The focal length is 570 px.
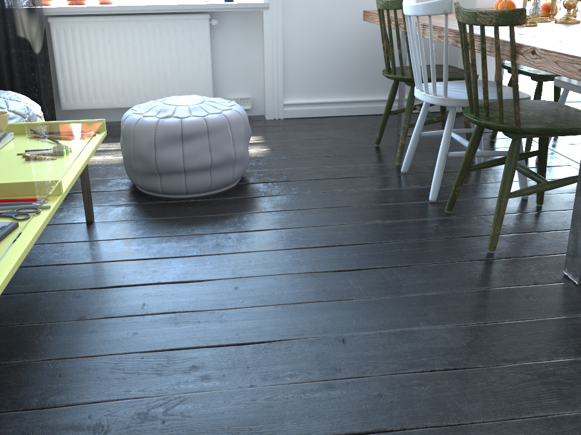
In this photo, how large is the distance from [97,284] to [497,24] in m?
1.50

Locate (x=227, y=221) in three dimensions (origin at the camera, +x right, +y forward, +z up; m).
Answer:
(-0.25, 2.26, -0.02)

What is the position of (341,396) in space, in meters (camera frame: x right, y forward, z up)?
(0.12, 1.35, -0.41)

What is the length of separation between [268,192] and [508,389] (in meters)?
1.42

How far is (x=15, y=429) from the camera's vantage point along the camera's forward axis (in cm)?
127

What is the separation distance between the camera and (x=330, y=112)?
384 cm

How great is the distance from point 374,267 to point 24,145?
27.2 ft

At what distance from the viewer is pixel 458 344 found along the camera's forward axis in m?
1.53

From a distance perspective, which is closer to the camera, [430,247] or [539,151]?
[430,247]

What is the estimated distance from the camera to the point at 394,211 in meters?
2.34

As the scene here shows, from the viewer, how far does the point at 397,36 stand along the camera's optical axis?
267 cm

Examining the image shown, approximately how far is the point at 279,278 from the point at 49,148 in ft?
26.3

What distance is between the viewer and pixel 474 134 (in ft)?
7.05

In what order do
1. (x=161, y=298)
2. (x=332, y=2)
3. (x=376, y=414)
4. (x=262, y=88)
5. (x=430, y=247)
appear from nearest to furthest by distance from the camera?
(x=376, y=414) < (x=161, y=298) < (x=430, y=247) < (x=332, y=2) < (x=262, y=88)

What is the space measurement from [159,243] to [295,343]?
778mm

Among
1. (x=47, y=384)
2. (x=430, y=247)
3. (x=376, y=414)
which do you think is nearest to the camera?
(x=376, y=414)

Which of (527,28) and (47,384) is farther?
(527,28)

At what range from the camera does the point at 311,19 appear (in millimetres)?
3590

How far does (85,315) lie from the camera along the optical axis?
1.67 meters

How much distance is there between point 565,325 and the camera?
5.28ft

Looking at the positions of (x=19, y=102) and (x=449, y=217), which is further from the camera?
(x=19, y=102)

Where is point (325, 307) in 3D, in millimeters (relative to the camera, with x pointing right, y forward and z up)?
(103, 1698, -261)

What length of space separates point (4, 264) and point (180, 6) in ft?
8.63
